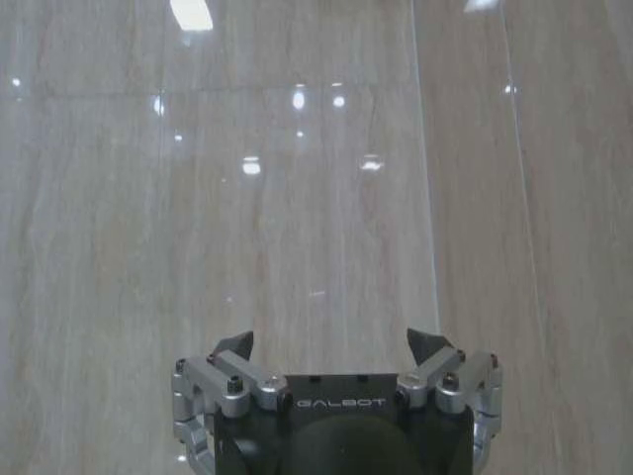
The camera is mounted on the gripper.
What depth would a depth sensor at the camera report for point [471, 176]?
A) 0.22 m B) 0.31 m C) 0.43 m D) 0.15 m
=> C
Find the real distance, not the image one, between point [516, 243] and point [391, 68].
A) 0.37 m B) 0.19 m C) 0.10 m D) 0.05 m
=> A
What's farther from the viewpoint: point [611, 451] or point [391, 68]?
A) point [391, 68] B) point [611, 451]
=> A
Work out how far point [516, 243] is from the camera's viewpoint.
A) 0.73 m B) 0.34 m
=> B
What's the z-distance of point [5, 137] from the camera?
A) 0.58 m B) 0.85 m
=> A
